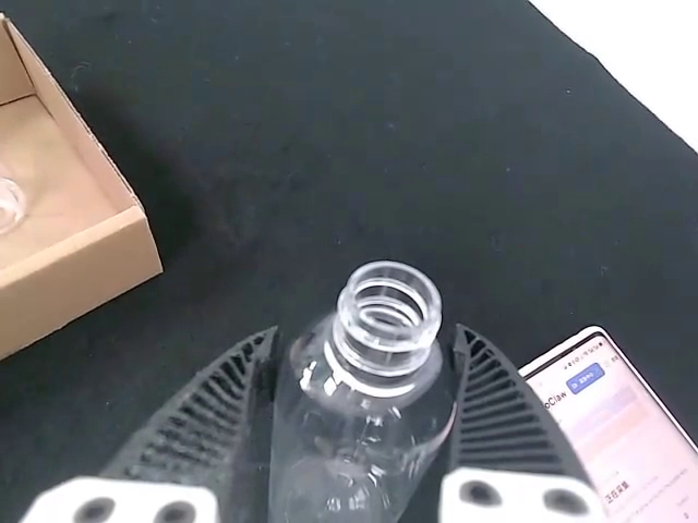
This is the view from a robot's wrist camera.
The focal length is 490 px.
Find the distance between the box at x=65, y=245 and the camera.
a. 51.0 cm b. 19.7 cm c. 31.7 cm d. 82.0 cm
b.

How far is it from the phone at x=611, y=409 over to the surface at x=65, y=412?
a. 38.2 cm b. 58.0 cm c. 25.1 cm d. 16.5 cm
c.

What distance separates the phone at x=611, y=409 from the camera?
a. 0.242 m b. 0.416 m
a.

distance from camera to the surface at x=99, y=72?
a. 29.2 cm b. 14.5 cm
a.

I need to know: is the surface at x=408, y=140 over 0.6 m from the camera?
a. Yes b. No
b.

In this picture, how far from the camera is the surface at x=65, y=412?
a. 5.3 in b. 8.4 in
b.

